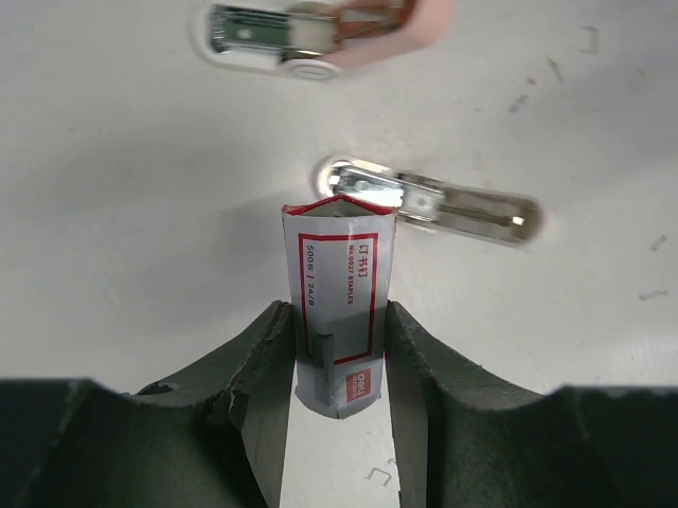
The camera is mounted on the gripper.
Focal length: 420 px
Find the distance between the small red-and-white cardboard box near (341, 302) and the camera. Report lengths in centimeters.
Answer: Approx. 12.8 cm
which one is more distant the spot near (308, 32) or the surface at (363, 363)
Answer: The spot near (308, 32)
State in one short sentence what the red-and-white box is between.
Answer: The red-and-white box is between the two dark gripper fingers.
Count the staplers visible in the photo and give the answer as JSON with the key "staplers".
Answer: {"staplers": 2}
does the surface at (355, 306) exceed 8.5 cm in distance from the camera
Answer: Yes
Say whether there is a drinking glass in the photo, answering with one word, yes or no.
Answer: No
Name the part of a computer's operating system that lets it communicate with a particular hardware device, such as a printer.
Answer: A device driver
